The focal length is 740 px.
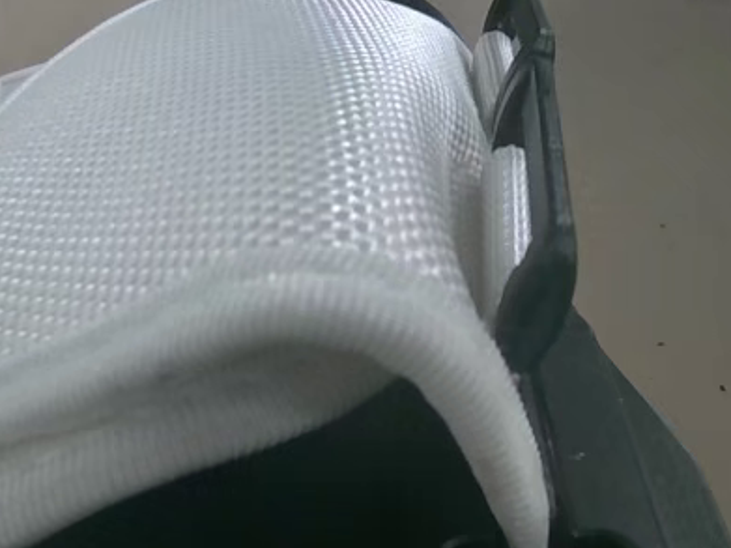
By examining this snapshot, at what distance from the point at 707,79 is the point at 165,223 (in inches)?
6.60

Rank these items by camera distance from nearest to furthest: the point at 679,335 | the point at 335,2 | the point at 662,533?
the point at 662,533 → the point at 335,2 → the point at 679,335

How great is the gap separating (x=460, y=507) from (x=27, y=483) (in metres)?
0.034

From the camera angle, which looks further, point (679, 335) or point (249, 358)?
point (679, 335)

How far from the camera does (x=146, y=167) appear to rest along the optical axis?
6.8cm

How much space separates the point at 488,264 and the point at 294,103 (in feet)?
0.076

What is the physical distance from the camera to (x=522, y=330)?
63mm

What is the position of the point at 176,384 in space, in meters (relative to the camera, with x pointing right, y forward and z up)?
(-0.015, 0.058, -0.009)

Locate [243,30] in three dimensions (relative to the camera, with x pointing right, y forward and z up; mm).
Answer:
(-13, 82, 27)

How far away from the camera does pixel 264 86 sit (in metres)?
0.071

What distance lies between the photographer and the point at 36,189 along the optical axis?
73 millimetres

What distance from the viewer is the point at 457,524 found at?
0.057 meters

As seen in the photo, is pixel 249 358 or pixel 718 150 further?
pixel 718 150

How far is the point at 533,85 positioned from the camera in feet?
0.258

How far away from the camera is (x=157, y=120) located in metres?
0.073

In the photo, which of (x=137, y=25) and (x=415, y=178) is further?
(x=137, y=25)

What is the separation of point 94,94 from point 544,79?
0.164ft

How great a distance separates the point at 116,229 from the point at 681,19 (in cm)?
19.1

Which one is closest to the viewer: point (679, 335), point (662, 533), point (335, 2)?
point (662, 533)

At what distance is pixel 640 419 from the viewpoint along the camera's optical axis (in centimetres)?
6.1

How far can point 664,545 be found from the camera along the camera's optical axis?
5.3 centimetres

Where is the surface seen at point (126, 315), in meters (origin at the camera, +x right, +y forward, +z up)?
(-0.018, 0.057, -0.003)
